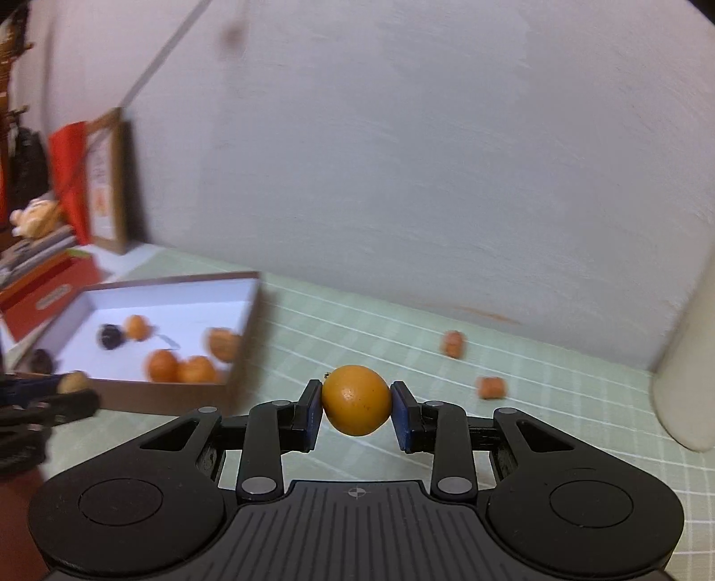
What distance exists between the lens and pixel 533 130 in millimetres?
282

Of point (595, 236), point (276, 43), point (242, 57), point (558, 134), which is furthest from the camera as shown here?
point (242, 57)

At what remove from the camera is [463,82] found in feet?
0.95

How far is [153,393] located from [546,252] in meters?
0.44

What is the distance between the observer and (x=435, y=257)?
0.41 metres

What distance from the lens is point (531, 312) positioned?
385 mm

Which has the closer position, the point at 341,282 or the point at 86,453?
the point at 86,453

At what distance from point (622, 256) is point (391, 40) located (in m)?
0.36

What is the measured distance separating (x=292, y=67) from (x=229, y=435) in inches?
17.89

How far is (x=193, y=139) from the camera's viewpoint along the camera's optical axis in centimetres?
49.4

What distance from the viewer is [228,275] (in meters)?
0.44

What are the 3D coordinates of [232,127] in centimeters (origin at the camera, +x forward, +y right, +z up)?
(44.8, -19.6, 28.6)

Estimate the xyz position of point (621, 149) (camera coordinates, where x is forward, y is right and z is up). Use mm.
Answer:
(239, 281, 167)

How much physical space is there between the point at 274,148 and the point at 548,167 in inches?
14.34

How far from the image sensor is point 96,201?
644mm

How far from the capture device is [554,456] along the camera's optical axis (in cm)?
6.1

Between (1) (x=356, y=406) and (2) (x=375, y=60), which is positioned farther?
(2) (x=375, y=60)

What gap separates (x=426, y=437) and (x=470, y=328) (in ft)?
1.07

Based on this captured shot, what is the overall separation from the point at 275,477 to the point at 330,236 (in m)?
0.43

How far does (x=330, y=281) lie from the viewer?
1.678 feet

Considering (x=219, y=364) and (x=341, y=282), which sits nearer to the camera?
(x=219, y=364)

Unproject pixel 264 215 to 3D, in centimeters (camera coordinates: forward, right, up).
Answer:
(50.7, -14.6, 14.7)

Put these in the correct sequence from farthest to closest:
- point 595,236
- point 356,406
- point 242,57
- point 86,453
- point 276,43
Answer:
point 242,57
point 276,43
point 595,236
point 86,453
point 356,406
